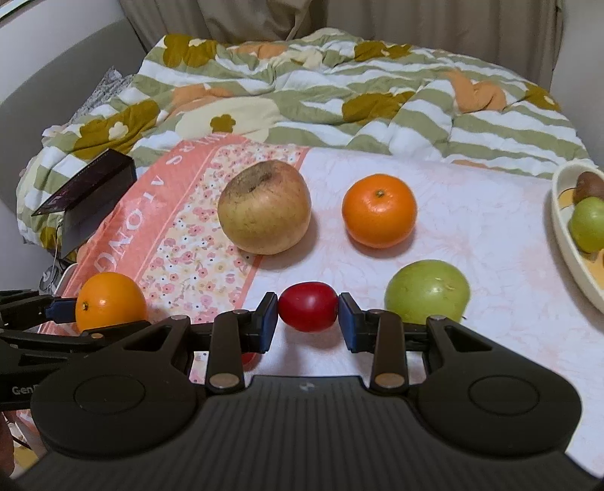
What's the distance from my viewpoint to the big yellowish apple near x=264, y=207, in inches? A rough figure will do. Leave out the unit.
7

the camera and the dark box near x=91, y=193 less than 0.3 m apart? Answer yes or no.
no

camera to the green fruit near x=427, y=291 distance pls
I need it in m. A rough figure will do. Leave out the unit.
0.15

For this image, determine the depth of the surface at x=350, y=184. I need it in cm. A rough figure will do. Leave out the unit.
26

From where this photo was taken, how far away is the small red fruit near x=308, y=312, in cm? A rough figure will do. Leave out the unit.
13

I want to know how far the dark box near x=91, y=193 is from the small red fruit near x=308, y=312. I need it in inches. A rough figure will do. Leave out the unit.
33

